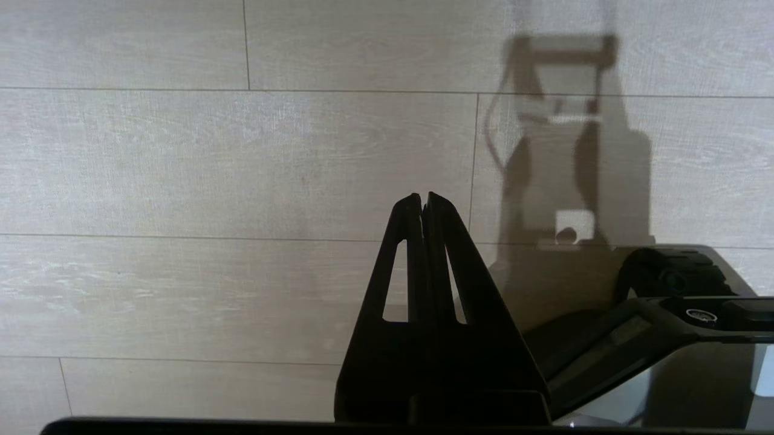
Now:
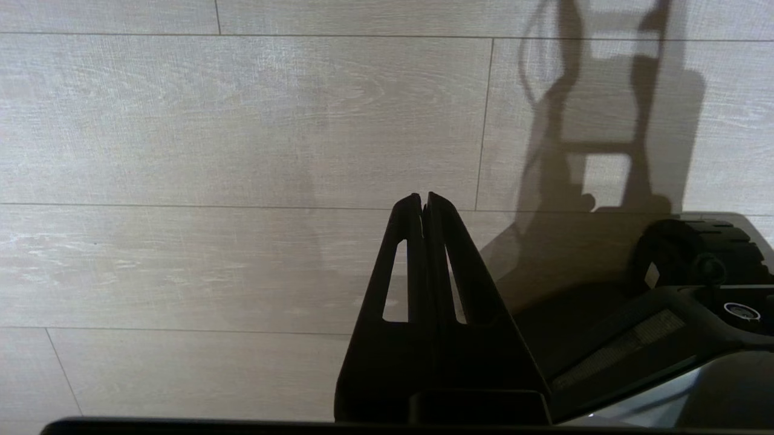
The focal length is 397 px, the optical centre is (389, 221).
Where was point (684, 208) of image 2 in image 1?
[657, 240]
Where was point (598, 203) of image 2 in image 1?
[579, 236]
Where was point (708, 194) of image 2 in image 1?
[677, 228]
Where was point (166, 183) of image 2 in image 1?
[190, 217]
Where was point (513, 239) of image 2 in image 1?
[503, 270]
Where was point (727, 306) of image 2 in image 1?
[689, 311]
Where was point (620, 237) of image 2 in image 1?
[602, 267]
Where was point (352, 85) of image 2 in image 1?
[359, 132]
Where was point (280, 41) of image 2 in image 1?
[299, 95]
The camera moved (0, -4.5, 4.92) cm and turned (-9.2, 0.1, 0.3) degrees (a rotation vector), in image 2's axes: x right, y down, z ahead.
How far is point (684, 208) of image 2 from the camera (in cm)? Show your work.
Match in image 1: (657, 240)
Lens distortion: small
With the camera's turn undone = (657, 240) rotated by (9.2, -0.1, -0.3) degrees = (657, 175)
Shift in y = 175 − 208 = -33 px
Pixels from centre = 175 − 221 = -46 px
Depth = (focal length × move down − pixels from centre × move ahead) / shift = (397 × (-4.5) − (-46) × 4.92) / (-33) = (-1786.5 − (-226.32)) / (-33) = -1560.18 / (-33) = 47.3 cm
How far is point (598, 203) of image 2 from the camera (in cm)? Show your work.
Match in image 1: (579, 236)
Lens distortion: small
With the camera's turn undone = (579, 236) rotated by (9.2, -0.1, -0.3) degrees = (579, 171)
Shift in y = 171 − 203 = -32 px
Pixels from centre = 171 − 221 = -50 px
Depth = (focal length × move down − pixels from centre × move ahead) / shift = (397 × (-4.5) − (-50) × 4.92) / (-32) = (-1786.5 − (-246)) / (-32) = -1540.5 / (-32) = 48.1 cm
